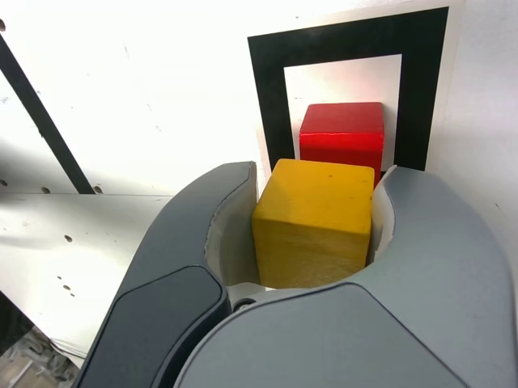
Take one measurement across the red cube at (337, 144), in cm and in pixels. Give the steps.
True span: about 3.9 cm
Endpoints: (299, 144), (383, 144)
Span in the image = 383 - 299 = 84 px
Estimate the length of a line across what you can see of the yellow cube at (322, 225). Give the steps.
True span: about 3.8 cm
Endpoints: (253, 221), (370, 229)
Span in the image = sqrt((370 - 253)^2 + (229 - 221)^2) = 117 px
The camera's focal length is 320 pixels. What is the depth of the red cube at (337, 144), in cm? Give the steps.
Depth = focal length * true span / span in the image = 320 * 3.9 / 84 = 14.9 cm
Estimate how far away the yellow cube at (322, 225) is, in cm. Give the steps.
Depth = focal length * true span / span in the image = 320 * 3.8 / 117 = 10.4 cm
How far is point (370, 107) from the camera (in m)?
0.170
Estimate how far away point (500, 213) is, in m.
0.197
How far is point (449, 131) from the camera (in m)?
0.175
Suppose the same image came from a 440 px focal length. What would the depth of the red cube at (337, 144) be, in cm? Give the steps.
Depth = focal length * true span / span in the image = 440 * 3.9 / 84 = 20.4 cm
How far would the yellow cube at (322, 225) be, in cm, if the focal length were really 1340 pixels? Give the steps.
Depth = focal length * true span / span in the image = 1340 * 3.8 / 117 = 43.5 cm
